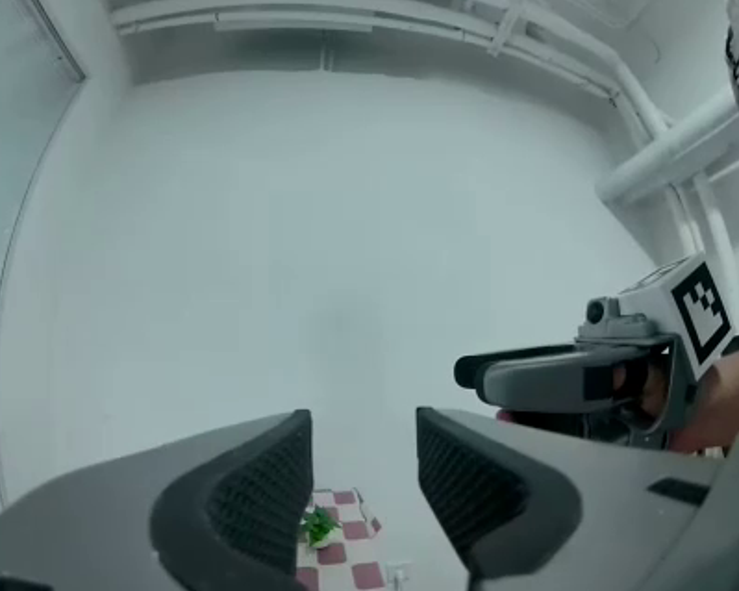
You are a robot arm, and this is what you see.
Which is the far one, the spot at pixel [293, 349] or the spot at pixel [441, 143]?
Options: the spot at pixel [441, 143] | the spot at pixel [293, 349]
the spot at pixel [441, 143]
I'd like the distance from the camera to the spot at pixel [215, 121].
Options: 44.9 centimeters | 68.7 centimeters | 105.2 centimeters | 29.3 centimeters
105.2 centimeters
Which is at less depth: the spot at pixel [489, 267] or the spot at pixel [471, 58]?
Options: the spot at pixel [489, 267] | the spot at pixel [471, 58]
the spot at pixel [489, 267]
Checking: how far is the spot at pixel [438, 288] from my camera right now?
Options: 102.7 centimeters | 54.1 centimeters
102.7 centimeters
If I'm looking through this camera, how far away is the spot at pixel [334, 471]?
Options: 83.3 centimeters | 123.3 centimeters
83.3 centimeters
